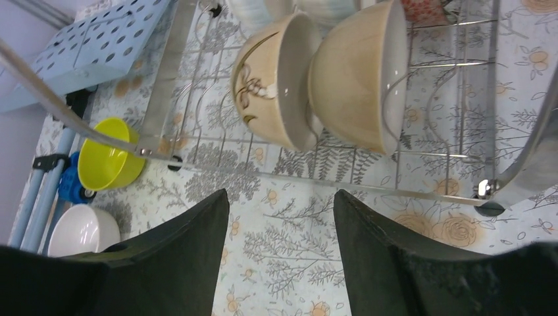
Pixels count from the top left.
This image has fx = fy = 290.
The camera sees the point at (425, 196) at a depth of 0.27 m.
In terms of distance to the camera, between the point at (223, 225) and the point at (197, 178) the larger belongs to the point at (197, 178).
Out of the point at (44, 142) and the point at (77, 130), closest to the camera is the point at (77, 130).
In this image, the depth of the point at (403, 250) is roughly 0.07 m.
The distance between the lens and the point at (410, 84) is 0.30 m.
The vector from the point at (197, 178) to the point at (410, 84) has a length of 0.29 m.
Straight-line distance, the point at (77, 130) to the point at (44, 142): 0.42 m.
